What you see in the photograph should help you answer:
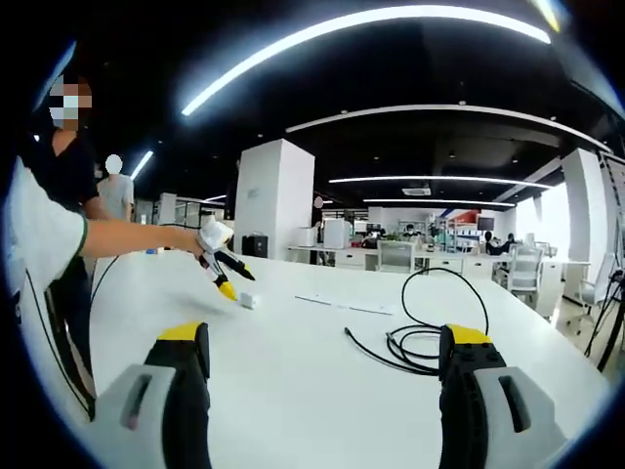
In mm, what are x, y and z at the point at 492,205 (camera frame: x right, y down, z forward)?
(5358, -1065, 4873)

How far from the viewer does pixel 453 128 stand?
8.431ft

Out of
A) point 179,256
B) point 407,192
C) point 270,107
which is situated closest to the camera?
point 179,256

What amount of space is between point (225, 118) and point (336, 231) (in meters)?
2.607

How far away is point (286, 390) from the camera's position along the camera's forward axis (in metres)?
0.208

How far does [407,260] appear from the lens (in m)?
2.191

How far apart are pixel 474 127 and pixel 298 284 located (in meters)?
3.616

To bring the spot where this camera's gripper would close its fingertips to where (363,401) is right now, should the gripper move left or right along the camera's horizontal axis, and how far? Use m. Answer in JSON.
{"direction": "right", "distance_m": 0.037}

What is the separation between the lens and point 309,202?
13.067ft

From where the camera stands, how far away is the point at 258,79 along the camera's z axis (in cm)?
193.4

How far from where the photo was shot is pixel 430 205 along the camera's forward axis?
209.99 inches

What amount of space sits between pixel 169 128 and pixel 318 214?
348.2 cm

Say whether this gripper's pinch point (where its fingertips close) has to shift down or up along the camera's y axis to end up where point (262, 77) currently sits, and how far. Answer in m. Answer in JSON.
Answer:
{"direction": "up", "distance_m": 2.085}

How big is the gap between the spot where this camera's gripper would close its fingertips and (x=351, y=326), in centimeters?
32.3

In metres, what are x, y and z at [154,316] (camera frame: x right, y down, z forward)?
(-0.395, 0.179, 0.332)

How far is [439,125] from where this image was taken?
8.554ft

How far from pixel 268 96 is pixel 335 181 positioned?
3292 mm

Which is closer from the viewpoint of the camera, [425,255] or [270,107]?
[425,255]

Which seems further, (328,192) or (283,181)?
(328,192)

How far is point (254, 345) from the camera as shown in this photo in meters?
0.315

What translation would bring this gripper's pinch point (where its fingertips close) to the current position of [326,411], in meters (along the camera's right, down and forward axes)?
(-0.009, 0.140, 0.044)

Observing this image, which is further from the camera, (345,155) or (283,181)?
(345,155)

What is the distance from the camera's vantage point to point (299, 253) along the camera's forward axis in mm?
3670

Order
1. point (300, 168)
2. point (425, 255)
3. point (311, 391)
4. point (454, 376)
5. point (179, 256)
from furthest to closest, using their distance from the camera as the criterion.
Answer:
point (300, 168)
point (425, 255)
point (179, 256)
point (311, 391)
point (454, 376)

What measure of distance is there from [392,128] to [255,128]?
92.96 inches

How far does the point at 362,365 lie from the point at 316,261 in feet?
11.693

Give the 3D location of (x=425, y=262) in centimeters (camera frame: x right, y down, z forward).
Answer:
(122.8, 28.2, 228.6)
